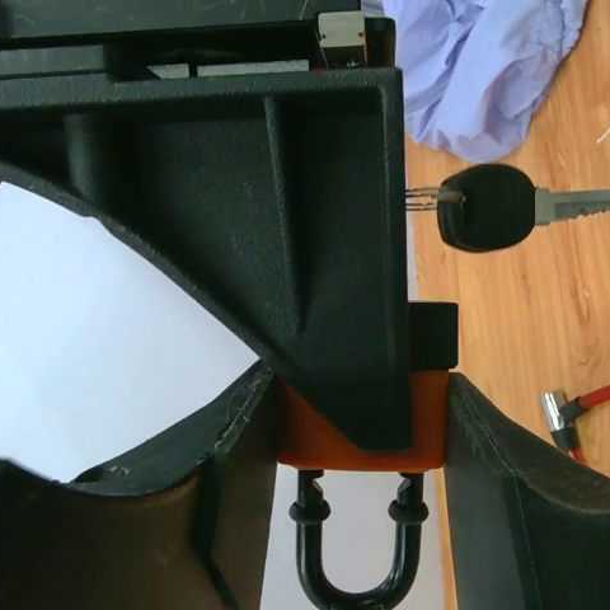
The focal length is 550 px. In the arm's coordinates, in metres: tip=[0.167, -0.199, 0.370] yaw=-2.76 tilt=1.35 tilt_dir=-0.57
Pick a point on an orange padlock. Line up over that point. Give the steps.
Orange padlock: pixel (428, 422)
Going straight down, the gripper lands: right of the picture
Gap right in the picture ≈ 0.024 m (measured parallel to the ground, though from here the point appears left of the landing spot)
Gap up in the picture ≈ -0.008 m
Picture right, in the arm's axes = (cos(yaw), sin(yaw)) = (cos(-2.76), sin(-2.76)) = (-0.928, -0.372)
Picture up, in the arm's axes = (-sin(yaw), cos(yaw)) = (0.372, -0.928)
Move = gap right * picture right + gap up * picture up = 0.024 * (-0.928, -0.372) + (-0.008) * (0.372, -0.928) = (-0.025, -0.002) m
Target = tip + move = (0.167, -0.199) + (-0.025, -0.002) = (0.142, -0.201) m
Distance to move = sqrt((-0.025)^2 + (-0.002)^2) = 0.025 m
Lined up to begin with (within 0.02 m)? 0.025 >= 0.02, so no
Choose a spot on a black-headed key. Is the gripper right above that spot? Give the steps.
Black-headed key: pixel (486, 210)
Going straight down, the gripper lands: right of the picture
Gap right in the picture ≈ 0.025 m (measured parallel to the ground, though from here the point appears left of the landing spot)
Gap up in the picture ≈ 0.044 m
Picture right, in the arm's axes = (cos(yaw), sin(yaw)) = (cos(-2.76), sin(-2.76)) = (-0.928, -0.372)
Picture up, in the arm's axes = (-sin(yaw), cos(yaw)) = (0.372, -0.928)
Move = gap right * picture right + gap up * picture up = 0.025 * (-0.928, -0.372) + 0.044 * (0.372, -0.928) = (-0.007, -0.050) m
Target = tip + move = (0.167, -0.199) + (-0.007, -0.050) = (0.160, -0.249) m
Distance to move = sqrt((-0.007)^2 + (-0.050)^2) = 0.050 m
Lined up (within 0.02 m)? 0.050 >= 0.02, so no
